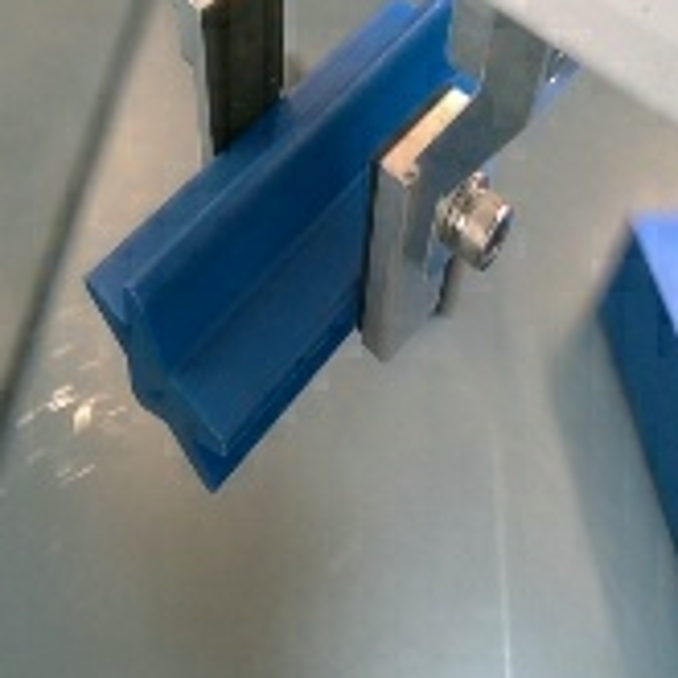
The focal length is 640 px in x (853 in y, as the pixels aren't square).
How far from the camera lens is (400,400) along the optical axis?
1.098 feet

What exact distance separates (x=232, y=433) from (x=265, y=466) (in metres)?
0.199

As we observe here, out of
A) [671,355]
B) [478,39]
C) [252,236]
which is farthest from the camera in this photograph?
[671,355]

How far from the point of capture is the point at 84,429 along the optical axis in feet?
1.022

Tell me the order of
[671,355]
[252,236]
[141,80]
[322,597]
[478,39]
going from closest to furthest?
[478,39]
[252,236]
[322,597]
[671,355]
[141,80]

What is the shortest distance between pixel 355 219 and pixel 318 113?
0.019m

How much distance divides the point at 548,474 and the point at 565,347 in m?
0.062

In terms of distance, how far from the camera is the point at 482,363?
13.75 inches

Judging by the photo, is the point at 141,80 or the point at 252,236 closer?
the point at 252,236

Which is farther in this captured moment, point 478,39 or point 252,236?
point 252,236

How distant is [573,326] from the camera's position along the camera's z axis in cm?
36.5

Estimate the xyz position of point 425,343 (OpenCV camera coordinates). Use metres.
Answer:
(0.046, 0.002, 0.353)

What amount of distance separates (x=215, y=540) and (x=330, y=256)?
7.26 inches

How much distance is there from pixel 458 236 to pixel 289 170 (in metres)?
0.038

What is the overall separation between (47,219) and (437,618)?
0.867 ft

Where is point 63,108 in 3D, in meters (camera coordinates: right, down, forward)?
(-0.171, -0.107, 0.386)

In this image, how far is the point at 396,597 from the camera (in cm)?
28.6

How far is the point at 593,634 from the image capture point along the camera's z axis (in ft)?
0.939

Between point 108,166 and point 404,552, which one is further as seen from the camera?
point 108,166

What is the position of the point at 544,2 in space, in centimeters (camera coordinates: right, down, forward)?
(2.0, -2.5, 6.5)

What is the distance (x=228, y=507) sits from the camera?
0.981 feet

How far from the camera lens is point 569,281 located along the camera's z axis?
1.249ft

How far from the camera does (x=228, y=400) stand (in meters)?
0.119
